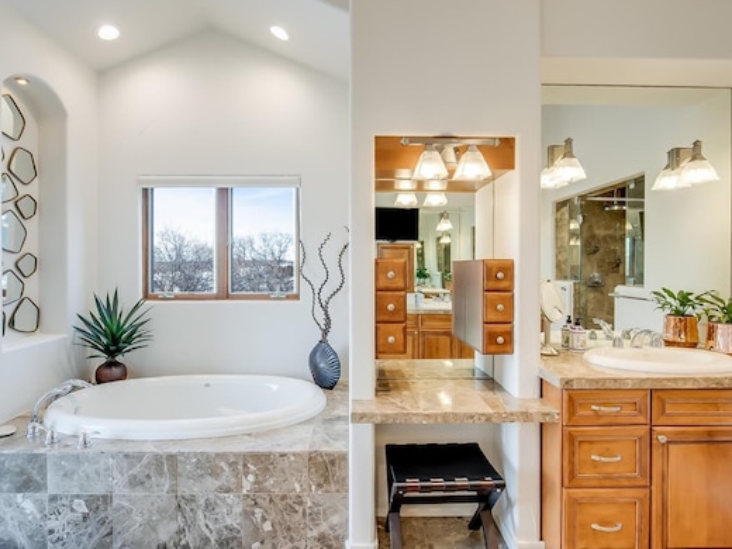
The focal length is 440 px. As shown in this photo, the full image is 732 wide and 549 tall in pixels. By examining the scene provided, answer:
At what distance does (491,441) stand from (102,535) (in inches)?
76.9

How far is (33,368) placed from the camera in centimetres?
282

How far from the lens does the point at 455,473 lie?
1929mm

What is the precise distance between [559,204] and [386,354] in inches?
51.3

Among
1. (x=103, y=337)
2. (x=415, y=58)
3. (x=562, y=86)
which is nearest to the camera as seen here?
(x=415, y=58)

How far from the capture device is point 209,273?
139 inches

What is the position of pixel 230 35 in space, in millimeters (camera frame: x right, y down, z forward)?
(-1029, -1812, 3364)

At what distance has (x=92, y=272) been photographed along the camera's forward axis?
11.1ft

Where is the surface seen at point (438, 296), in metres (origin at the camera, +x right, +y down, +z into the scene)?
(0.41, 0.12, 2.52)

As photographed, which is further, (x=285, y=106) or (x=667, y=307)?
(x=285, y=106)

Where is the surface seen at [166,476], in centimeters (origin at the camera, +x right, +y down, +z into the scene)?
(-94, 95, 211)

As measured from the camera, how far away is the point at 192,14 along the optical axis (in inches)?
123

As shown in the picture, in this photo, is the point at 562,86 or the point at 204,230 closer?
the point at 562,86

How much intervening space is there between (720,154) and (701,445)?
5.23ft

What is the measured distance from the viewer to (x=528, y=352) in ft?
6.72

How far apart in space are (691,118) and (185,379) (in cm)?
360

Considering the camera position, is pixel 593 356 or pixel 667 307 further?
pixel 667 307

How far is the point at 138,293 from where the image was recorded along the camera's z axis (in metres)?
3.44

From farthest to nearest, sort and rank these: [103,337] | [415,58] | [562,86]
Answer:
[103,337], [562,86], [415,58]

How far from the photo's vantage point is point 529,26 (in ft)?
6.57

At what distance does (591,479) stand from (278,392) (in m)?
2.03

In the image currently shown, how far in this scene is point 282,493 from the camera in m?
2.12

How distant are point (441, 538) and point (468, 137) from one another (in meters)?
1.97
